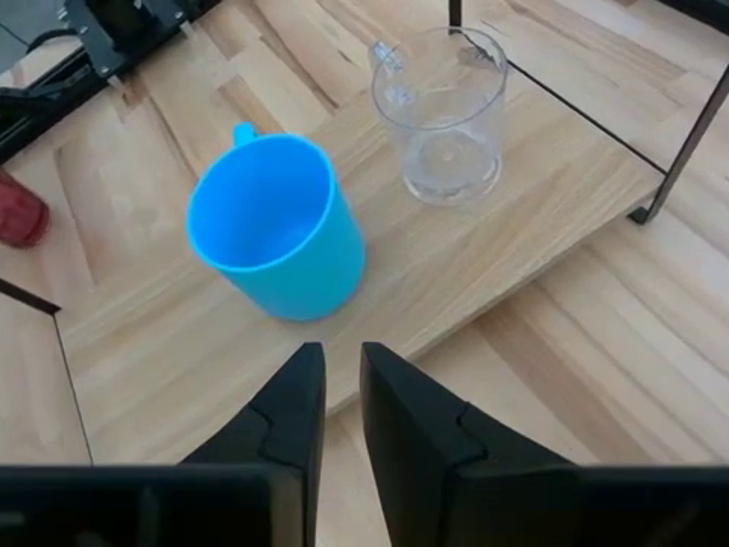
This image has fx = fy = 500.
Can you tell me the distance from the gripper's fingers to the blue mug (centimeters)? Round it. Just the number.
24
